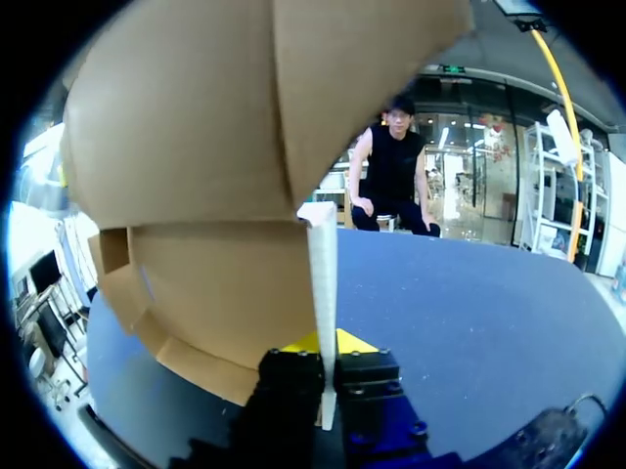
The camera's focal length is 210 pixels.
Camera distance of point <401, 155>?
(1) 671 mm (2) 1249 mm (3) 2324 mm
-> 2
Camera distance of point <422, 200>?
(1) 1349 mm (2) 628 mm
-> 1
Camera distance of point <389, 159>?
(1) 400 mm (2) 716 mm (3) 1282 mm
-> 3
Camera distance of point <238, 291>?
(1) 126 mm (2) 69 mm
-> 1
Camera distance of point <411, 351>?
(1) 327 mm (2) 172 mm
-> 2
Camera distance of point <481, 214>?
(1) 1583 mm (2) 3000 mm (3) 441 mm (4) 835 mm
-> 2
